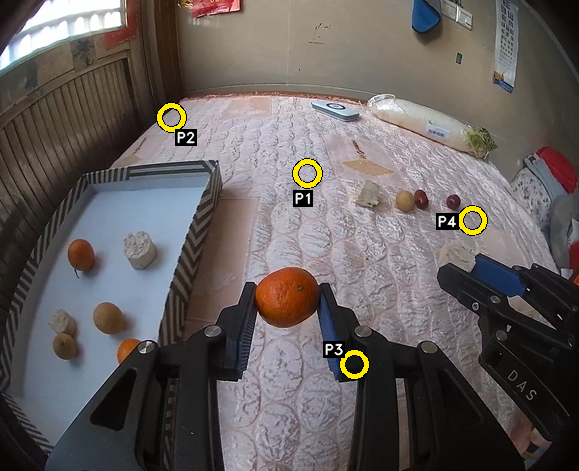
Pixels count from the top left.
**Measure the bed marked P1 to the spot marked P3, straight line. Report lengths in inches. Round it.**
9

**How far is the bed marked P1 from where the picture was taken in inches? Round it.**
11

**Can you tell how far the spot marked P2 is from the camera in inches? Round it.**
16

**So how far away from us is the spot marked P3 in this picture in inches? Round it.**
3

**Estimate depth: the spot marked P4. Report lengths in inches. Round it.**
9

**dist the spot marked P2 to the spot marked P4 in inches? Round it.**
24

